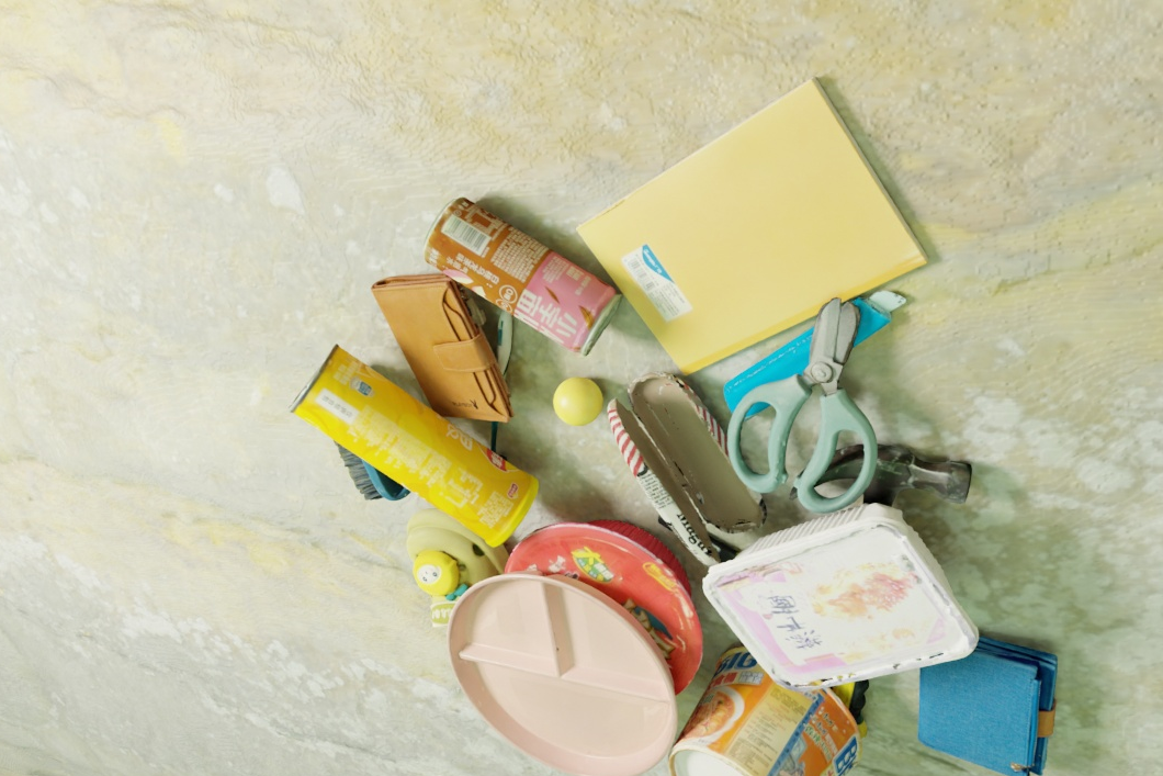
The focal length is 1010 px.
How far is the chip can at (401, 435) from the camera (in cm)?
86.0
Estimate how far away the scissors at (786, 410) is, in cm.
73.3
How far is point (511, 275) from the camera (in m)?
0.733
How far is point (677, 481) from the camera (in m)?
0.758
